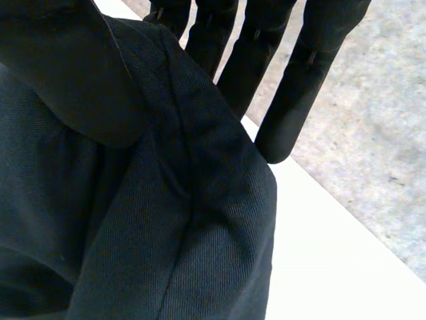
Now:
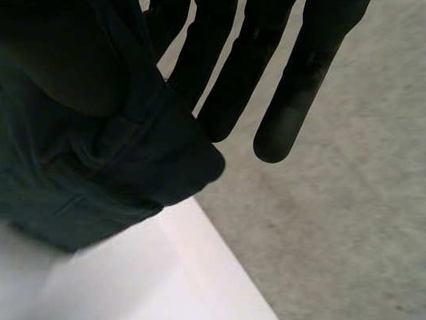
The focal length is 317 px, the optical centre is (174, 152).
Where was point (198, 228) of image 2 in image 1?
[315, 193]
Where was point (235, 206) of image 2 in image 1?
[347, 165]
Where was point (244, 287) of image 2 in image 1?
[373, 247]
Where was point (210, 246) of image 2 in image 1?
[332, 210]
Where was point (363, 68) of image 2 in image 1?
out of view
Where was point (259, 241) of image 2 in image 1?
[379, 197]
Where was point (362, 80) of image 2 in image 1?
out of view
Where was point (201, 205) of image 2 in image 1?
[306, 170]
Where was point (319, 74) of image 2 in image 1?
on the gripper
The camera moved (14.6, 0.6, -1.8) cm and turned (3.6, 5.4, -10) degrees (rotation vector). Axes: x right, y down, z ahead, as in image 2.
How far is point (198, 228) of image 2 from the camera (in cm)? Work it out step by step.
Match in image 1: (315, 193)
Lens distortion: small
Corrected for the turn = (315, 193) rotated by (-3.6, -5.4, 10) degrees = (272, 232)
Parallax in x = 272 - 198 = 74 px
Pixels from centre = 272 - 174 = 98 px
Depth = (focal length · move right - pixels from centre · move ahead) / parallax = (317 · 14.6 - 98 · (-1.8)) / 74 = (4628.2 - (-176.4)) / 74 = 4804.6 / 74 = 64.9 cm
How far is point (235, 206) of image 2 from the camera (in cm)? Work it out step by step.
Match in image 1: (347, 165)
Lens distortion: small
Corrected for the turn = (347, 165) rotated by (-3.6, -5.4, 10) degrees = (305, 210)
Parallax in x = 305 - 235 = 70 px
Pixels from centre = 305 - 174 = 131 px
Depth = (focal length · move right - pixels from centre · move ahead) / parallax = (317 · 14.6 - 131 · (-1.8)) / 70 = (4628.2 - (-235.8)) / 70 = 4864 / 70 = 69.5 cm
